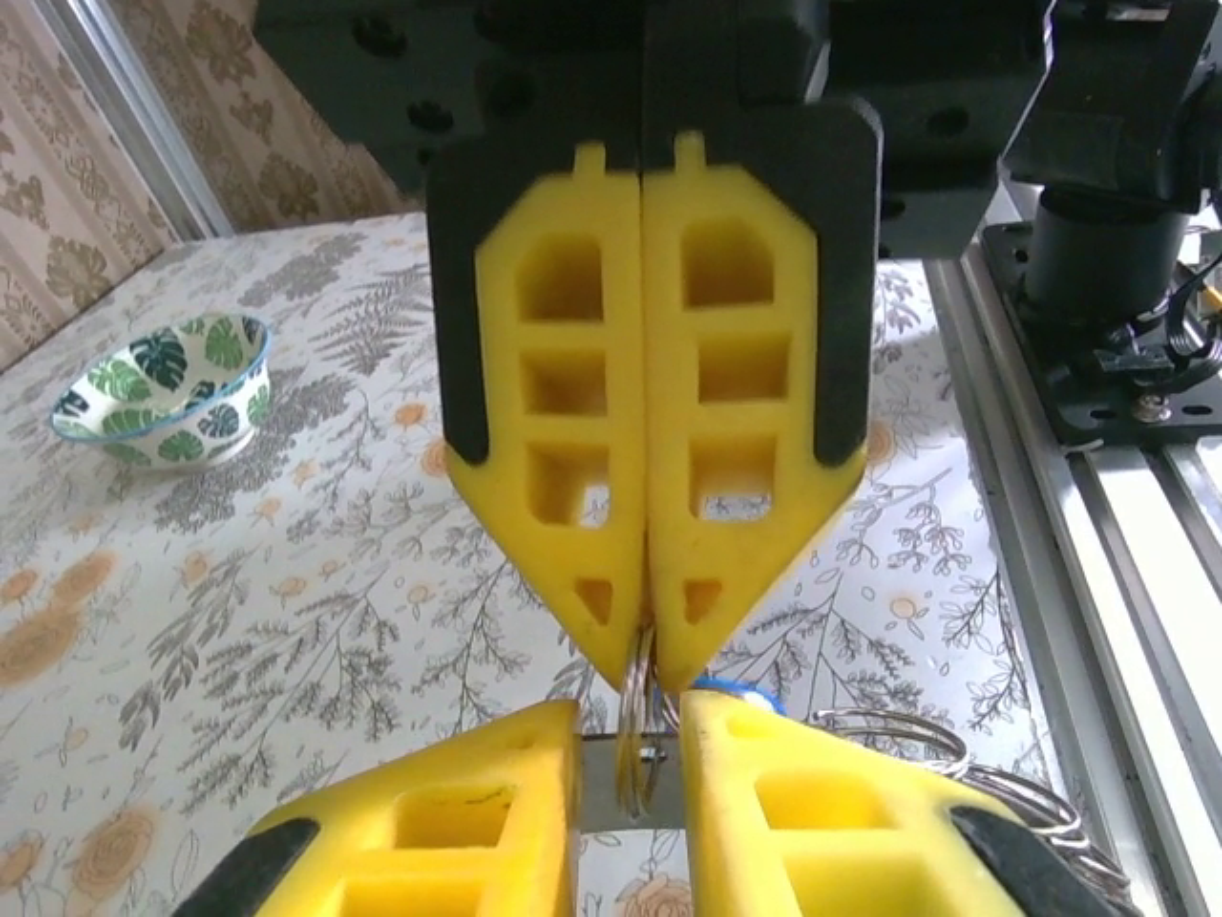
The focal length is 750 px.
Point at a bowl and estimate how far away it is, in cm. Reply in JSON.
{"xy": [163, 392], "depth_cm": 46.7}
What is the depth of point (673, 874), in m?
0.223
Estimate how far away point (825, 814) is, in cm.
7.3
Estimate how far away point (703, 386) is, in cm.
8.9
